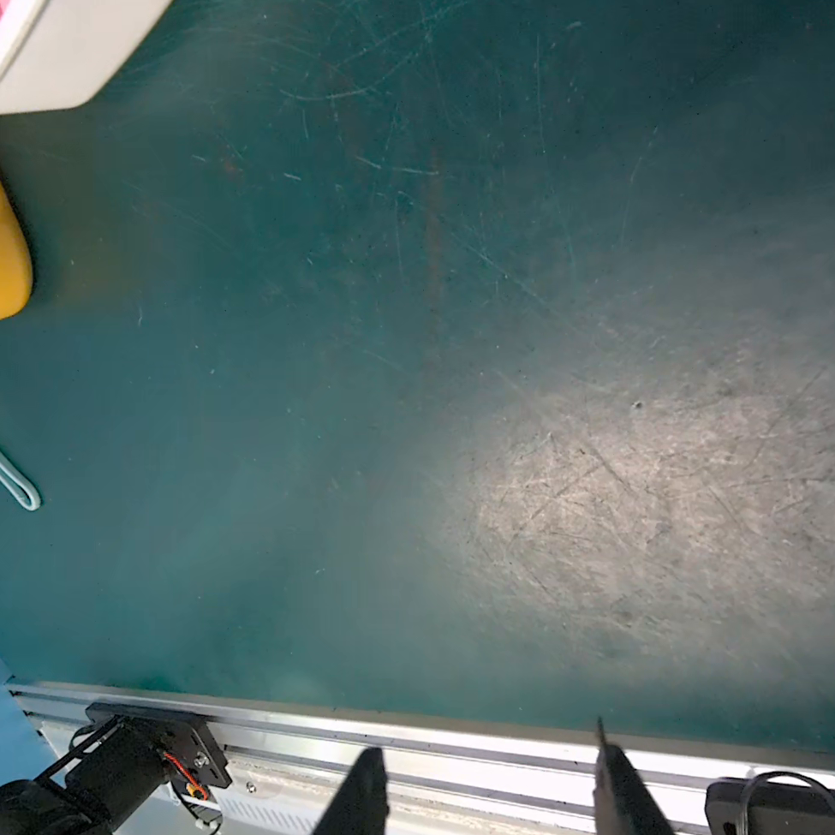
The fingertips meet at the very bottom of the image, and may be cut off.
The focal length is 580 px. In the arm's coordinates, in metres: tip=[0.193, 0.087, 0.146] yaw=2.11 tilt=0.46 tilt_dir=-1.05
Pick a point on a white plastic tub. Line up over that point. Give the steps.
White plastic tub: pixel (74, 26)
Where the gripper would land: (653, 453)
Gap right in the picture: about -0.207 m
Gap up in the picture: about 0.127 m
Picture right, in the arm's axes = (cos(yaw), sin(yaw)) = (cos(2.11), sin(2.11)) = (-0.513, 0.858)
Picture up, in the arm's axes = (-sin(yaw), cos(yaw)) = (-0.858, -0.513)
Move = gap right * picture right + gap up * picture up = -0.207 * (-0.513, 0.858) + 0.127 * (-0.858, -0.513) = (-0.003, -0.243) m
New position = tip + move = (0.193, 0.087) + (-0.003, -0.243) = (0.190, -0.156) m
Length of the move = sqrt((-0.003)^2 + (-0.243)^2) = 0.243 m
Lined up to begin with (within 0.02 m)? 0.243 >= 0.02, so no
